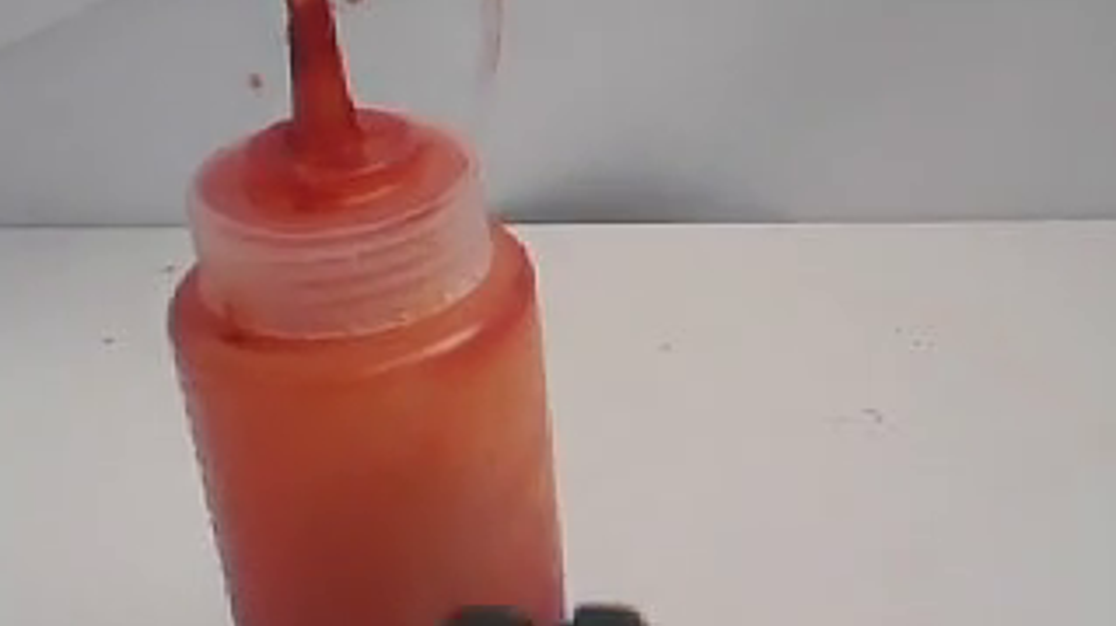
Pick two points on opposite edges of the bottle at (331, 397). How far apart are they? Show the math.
Actual size ~ 7.3 cm
Edges: (189, 429), (544, 350)
Size in pixels = sqrt((544 - 189)**2 + (429 - 350)**2) = 364 px
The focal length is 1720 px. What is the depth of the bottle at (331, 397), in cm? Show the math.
Depth = focal length * actual size / size in pixels = 1720 * 7.3 / 364 = 34.5 cm
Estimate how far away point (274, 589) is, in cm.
35.1
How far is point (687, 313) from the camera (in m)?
0.67
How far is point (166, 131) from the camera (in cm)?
73.6
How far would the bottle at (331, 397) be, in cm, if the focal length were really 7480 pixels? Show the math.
Depth = focal length * actual size / size in pixels = 7480 * 7.3 / 364 = 150.0 cm
